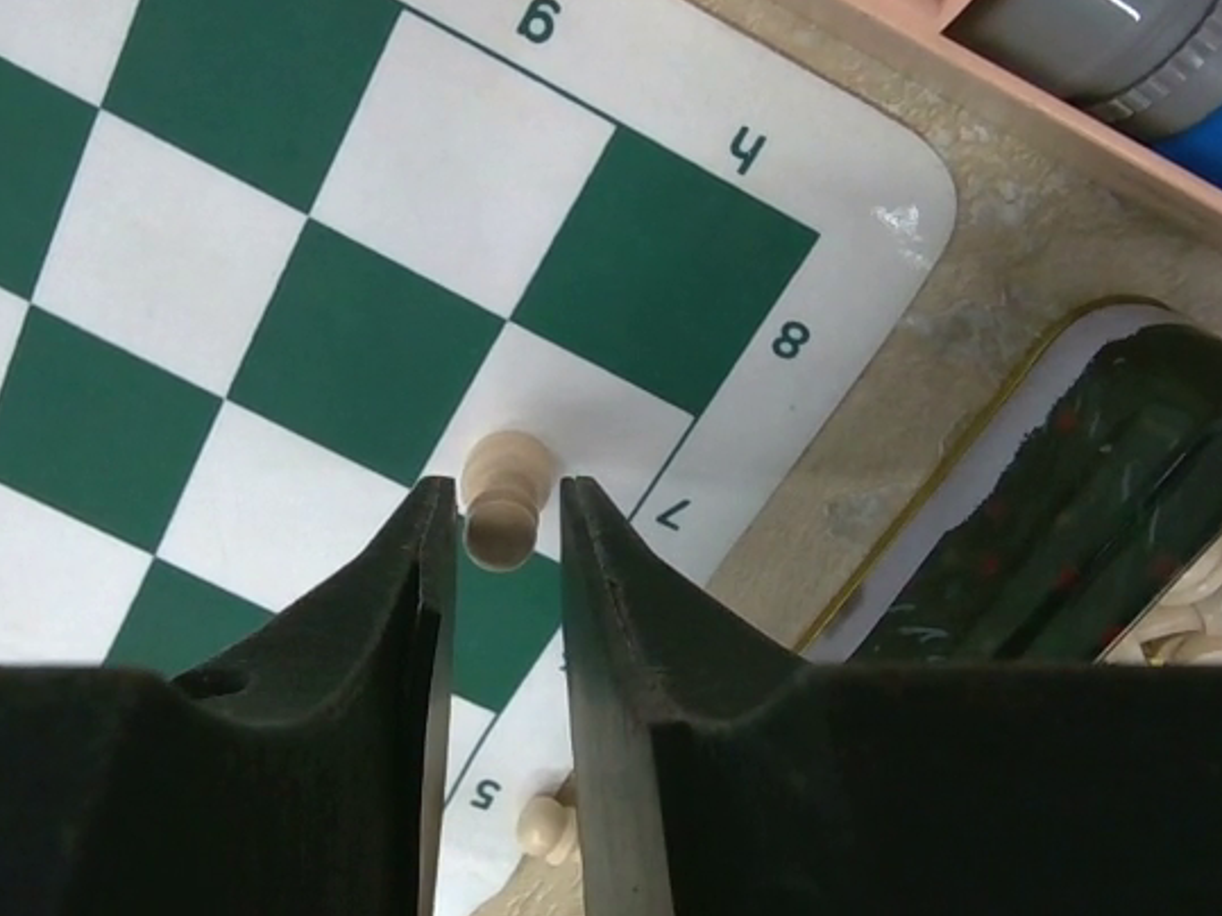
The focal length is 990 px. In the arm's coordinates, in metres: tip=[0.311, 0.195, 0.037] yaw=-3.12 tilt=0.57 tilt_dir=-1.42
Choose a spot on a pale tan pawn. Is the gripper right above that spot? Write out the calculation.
Pale tan pawn: at (508, 475)
Where the gripper would land: (514, 458)
Error right in the picture ≈ -0.001 m
Error up in the picture ≈ -0.003 m
Picture right, in the arm's axes = (cos(yaw), sin(yaw)) = (cos(-3.12), sin(-3.12)) = (-1.000, -0.022)
Picture up, in the arm's axes = (-sin(yaw), cos(yaw)) = (0.022, -1.000)
Move = error right × picture right + error up × picture up = -0.001 × (-1.000, -0.022) + (-0.003) × (0.022, -1.000) = (0.001, 0.003) m
Goal = tip + move = (0.311, 0.195) + (0.001, 0.003) = (0.312, 0.198) m
Distance to move = √(0.001² + 0.003²) = 0.003 m
Lined up (within 0.02 m)? 0.003 < 0.02, so yes
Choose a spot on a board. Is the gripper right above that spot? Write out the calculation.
Board: at (141, 175)
Where the gripper would land: (514, 458)
Error right in the picture ≈ -0.062 m
Error up in the picture ≈ 0.045 m
Picture right, in the arm's axes = (cos(yaw), sin(yaw)) = (cos(-3.12), sin(-3.12)) = (-1.000, -0.022)
Picture up, in the arm's axes = (-sin(yaw), cos(yaw)) = (0.022, -1.000)
Move = error right × picture right + error up × picture up = -0.062 × (-1.000, -0.022) + 0.045 × (0.022, -1.000) = (0.063, -0.044) m
Goal = tip + move = (0.311, 0.195) + (0.063, -0.044) = (0.374, 0.151) m
Distance to move = √(0.063² + (-0.044)²) = 0.077 m
Lined up (within 0.02 m)? 0.077 ≥ 0.02, so no
